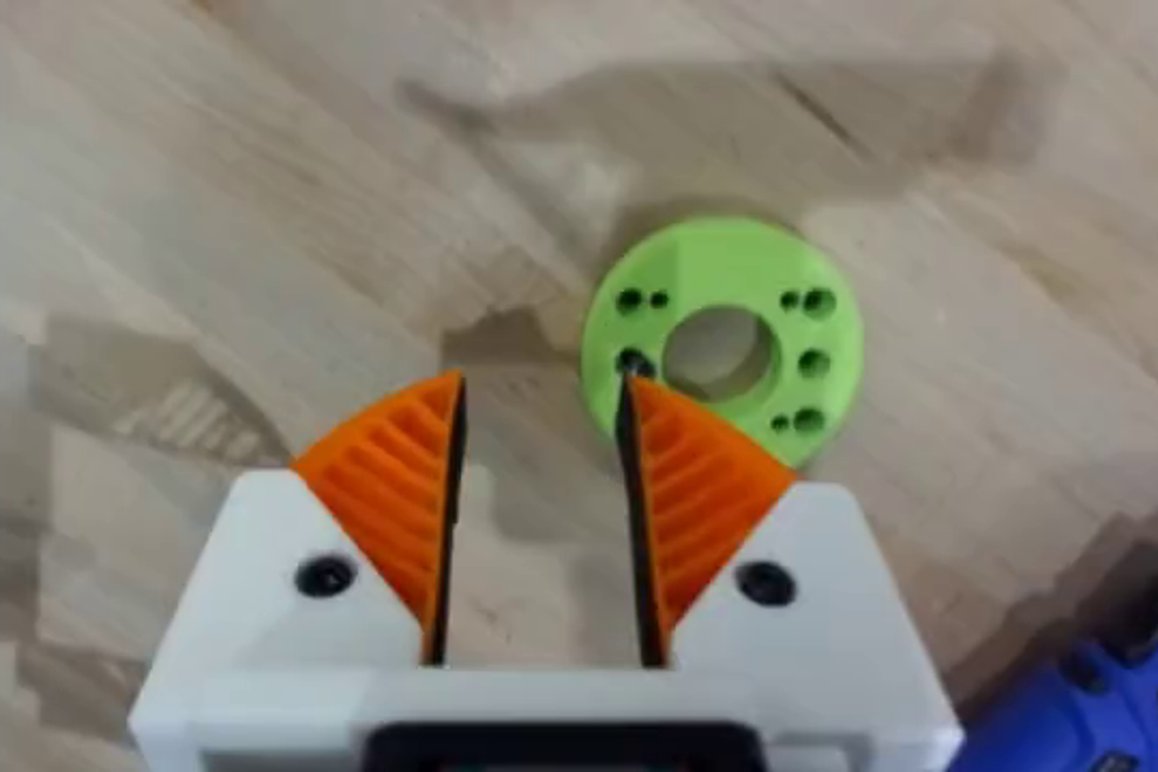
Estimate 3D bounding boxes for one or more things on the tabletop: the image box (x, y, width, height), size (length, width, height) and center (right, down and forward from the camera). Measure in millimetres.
green plastic ring: [581, 219, 281, 248], [88, 73, 20], [47, -17, 263] mm

